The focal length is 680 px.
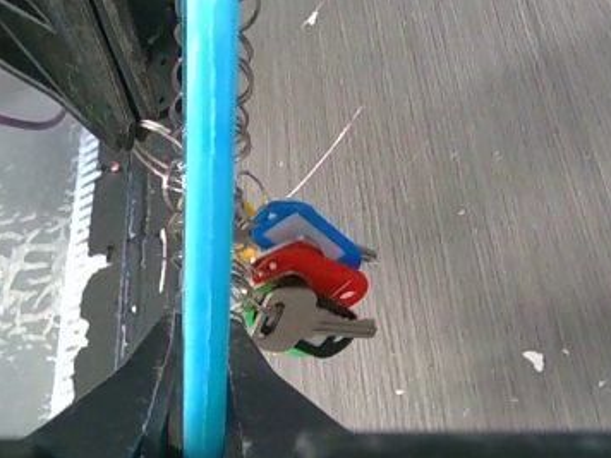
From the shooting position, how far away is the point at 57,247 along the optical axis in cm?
52.6

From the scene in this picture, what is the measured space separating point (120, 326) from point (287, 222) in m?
0.273

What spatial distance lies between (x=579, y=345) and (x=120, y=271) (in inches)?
11.81

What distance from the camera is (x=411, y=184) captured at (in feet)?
1.238

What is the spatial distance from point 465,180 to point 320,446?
33.5 cm

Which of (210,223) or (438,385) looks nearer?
(210,223)

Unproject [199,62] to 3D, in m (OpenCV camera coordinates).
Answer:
(-0.011, -0.018, 0.072)

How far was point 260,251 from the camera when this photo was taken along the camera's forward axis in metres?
0.209

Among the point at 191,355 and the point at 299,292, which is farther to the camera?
the point at 299,292

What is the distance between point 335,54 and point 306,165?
82 mm

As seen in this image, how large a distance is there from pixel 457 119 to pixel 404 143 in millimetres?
31

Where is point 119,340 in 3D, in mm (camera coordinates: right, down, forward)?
(-126, 76, 444)

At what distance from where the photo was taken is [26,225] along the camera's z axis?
0.564m

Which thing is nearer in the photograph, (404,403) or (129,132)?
(129,132)

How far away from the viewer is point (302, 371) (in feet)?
1.196

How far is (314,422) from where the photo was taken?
89mm

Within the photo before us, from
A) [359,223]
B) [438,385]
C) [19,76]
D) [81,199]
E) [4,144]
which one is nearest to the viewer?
[19,76]

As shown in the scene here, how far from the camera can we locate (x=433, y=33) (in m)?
0.413

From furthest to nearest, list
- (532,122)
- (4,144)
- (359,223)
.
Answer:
(4,144) → (359,223) → (532,122)

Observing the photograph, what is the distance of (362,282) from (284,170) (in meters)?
0.212

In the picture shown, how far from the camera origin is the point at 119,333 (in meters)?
0.447

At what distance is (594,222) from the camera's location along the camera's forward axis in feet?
1.046

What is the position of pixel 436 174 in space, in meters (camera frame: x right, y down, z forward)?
(0.068, -0.029, 0.371)
